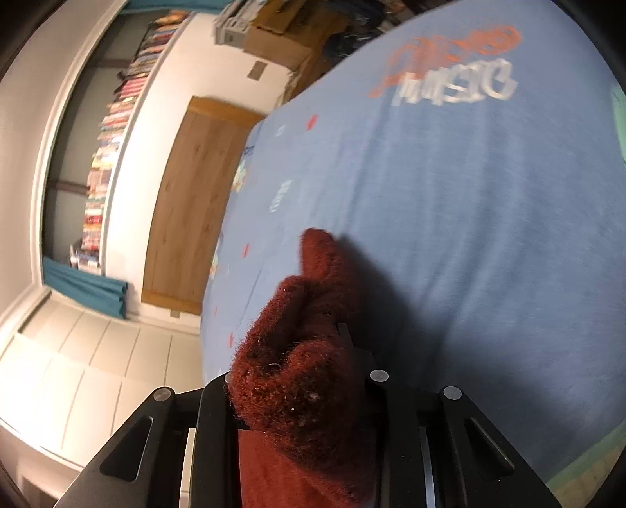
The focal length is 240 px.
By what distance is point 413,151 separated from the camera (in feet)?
0.61

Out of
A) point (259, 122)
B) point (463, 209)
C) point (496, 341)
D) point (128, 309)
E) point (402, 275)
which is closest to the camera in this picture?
point (496, 341)

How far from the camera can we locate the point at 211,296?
126.0cm

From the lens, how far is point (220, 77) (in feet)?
3.91

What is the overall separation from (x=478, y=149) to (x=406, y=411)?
170 millimetres

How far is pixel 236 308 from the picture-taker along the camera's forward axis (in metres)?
0.64

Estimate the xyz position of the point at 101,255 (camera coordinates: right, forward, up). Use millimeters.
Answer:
(-1607, 1387, 85)

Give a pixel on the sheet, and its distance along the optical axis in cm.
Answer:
(470, 235), 13.0 cm

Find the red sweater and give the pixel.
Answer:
(305, 352)

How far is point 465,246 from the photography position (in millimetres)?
132

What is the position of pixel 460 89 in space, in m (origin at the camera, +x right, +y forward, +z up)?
(0.132, 0.135, 0.152)

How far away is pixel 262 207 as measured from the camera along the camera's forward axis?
0.62 metres

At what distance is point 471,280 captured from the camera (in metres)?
0.12

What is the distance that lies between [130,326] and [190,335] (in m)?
0.56

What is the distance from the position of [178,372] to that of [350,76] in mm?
1860

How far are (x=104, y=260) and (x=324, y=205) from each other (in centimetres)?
196.0

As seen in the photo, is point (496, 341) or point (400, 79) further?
point (400, 79)

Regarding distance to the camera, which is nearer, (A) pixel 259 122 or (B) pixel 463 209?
(B) pixel 463 209

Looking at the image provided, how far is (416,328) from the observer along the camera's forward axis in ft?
0.49
